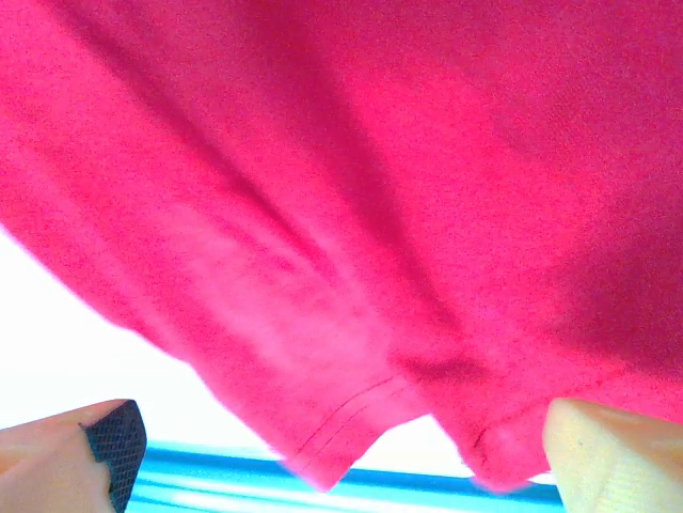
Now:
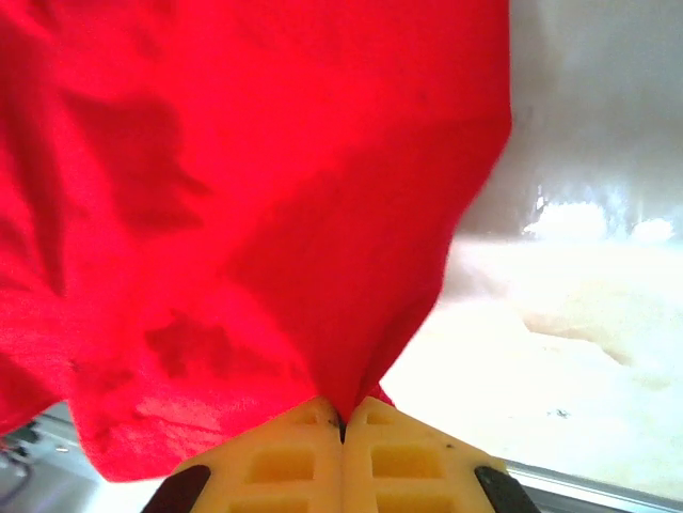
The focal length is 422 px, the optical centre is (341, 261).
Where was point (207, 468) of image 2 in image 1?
on the gripper
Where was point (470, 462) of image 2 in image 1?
on the gripper
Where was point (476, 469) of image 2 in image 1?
on the gripper
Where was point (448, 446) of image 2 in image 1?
on the gripper
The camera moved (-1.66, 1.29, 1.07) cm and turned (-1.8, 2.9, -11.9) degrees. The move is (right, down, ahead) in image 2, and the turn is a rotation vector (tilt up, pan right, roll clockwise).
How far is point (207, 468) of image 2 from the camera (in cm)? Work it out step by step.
In image 1: it moves with the camera, so can't triangulate
Estimated depth ~ 6.4 cm
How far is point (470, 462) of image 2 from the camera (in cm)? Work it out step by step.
In image 1: it moves with the camera, so can't triangulate
Estimated depth ~ 6.4 cm
